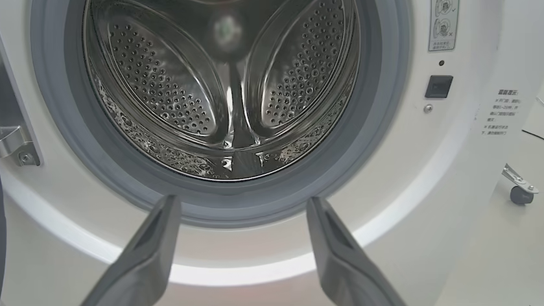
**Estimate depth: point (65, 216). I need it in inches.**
12.3 in

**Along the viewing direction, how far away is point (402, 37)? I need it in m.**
0.278 m

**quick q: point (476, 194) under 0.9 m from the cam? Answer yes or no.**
yes

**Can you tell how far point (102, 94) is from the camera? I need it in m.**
0.323 m

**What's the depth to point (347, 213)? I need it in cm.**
36.0 cm

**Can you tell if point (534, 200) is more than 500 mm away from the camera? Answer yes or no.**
yes

